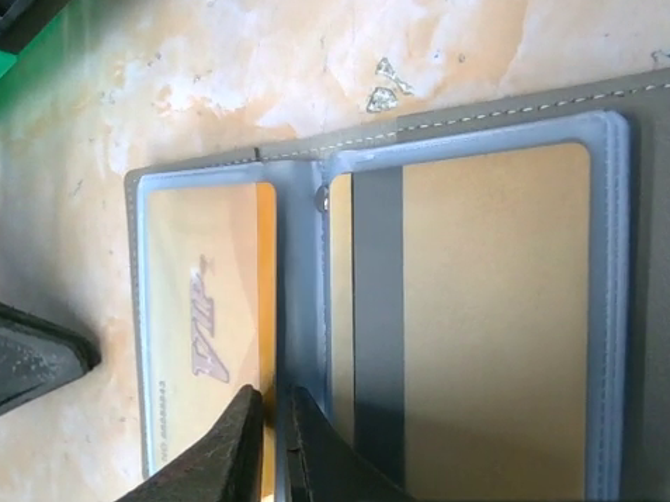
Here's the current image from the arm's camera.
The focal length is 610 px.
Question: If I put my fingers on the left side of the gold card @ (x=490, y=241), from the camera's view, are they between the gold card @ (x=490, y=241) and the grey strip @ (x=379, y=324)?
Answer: yes

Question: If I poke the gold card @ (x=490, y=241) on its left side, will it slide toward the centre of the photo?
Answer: no

